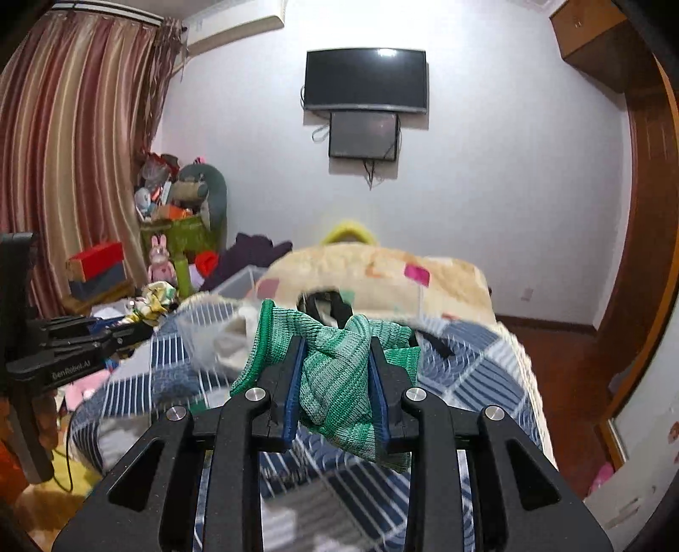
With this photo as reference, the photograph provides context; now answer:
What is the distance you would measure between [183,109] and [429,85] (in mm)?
1831

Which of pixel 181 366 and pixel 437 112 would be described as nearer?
pixel 181 366

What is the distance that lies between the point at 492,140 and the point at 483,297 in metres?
1.118

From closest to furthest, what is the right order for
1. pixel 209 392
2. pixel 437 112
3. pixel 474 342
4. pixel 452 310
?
pixel 209 392
pixel 474 342
pixel 452 310
pixel 437 112

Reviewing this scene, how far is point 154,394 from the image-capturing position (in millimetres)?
244

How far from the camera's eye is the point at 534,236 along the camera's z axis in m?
1.325

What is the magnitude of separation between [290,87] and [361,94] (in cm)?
49.0

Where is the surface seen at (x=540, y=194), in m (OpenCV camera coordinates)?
(1.335, -0.556, 1.214)

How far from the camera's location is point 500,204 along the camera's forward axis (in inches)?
52.23

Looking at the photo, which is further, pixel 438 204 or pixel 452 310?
pixel 438 204

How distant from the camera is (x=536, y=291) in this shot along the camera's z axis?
1.450 metres

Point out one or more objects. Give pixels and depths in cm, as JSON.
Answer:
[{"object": "green knitted cloth", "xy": [335, 374], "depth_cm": 10.6}, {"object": "TV", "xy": [366, 81], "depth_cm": 119.0}]

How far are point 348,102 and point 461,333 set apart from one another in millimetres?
1468

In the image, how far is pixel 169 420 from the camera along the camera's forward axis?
0.060 metres

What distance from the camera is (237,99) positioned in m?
1.440

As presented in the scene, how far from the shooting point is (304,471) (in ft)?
0.570

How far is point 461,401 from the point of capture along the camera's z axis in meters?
0.220

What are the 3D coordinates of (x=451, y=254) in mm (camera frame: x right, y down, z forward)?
(751, -168, 1532)
